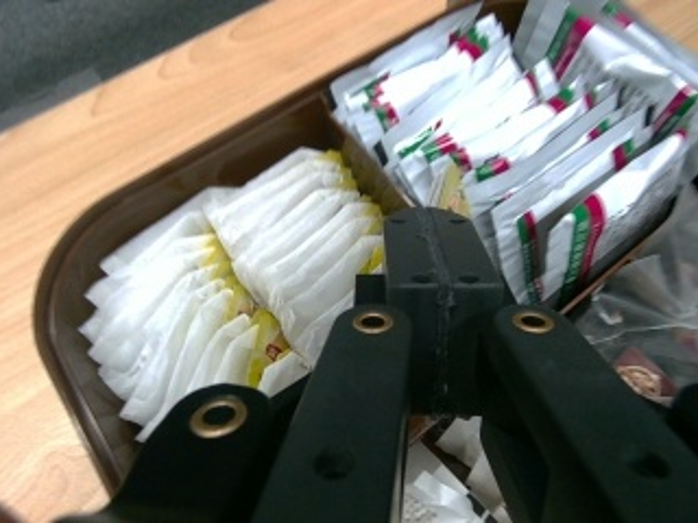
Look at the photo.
[request] distance from camera to the white-and-yellow sachets at pixel (238, 271)? I need it in centimetres.
[reply] 18.4
[request] Along the viewing direction, how far away is the dark brown tray at pixel (75, 256)? I need it in centimetres.
[reply] 17.1
[request] Of point (275, 369) and point (441, 354), which sits deeper in the scene?
[reply] point (275, 369)
[request] How far away from the viewer does point (557, 423) sit? I need it in centimetres.
[reply] 5.6
